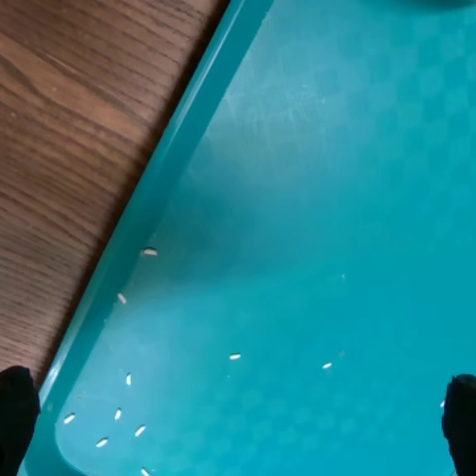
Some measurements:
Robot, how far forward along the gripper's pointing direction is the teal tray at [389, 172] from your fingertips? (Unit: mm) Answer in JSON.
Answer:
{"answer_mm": 134}
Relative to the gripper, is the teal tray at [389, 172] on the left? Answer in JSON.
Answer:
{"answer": false}
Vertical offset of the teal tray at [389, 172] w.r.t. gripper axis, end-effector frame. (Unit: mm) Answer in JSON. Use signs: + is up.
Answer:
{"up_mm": 9}
